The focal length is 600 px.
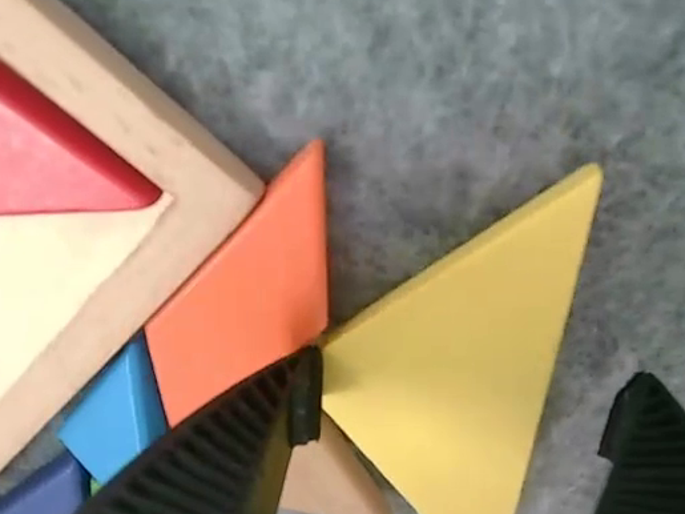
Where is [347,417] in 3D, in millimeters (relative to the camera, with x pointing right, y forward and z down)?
(1, 122, 33)

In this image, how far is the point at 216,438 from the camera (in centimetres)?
9.5

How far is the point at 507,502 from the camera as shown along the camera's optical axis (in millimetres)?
128

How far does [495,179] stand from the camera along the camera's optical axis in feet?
0.34

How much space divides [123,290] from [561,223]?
7.8cm

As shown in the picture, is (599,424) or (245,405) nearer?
(245,405)

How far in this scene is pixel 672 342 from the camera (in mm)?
115

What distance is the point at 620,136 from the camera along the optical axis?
0.322ft

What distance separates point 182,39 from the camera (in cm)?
9.7

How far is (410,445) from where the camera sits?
0.12 m

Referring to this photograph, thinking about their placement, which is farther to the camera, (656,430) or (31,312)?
(31,312)

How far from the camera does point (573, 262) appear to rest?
3.84 inches

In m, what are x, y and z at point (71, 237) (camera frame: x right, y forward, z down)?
(-0.050, 0.112, -0.004)

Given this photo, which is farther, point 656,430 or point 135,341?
point 135,341

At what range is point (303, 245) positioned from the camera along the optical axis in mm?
103

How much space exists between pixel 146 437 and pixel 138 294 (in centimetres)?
3.2

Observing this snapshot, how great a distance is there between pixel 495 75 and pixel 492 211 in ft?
0.08

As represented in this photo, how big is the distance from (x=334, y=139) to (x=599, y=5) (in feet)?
0.15

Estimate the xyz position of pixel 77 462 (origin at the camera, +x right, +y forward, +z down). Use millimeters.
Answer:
(-60, 137, 47)

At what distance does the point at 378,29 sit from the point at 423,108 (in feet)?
0.05

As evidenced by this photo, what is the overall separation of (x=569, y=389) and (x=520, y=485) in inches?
0.91
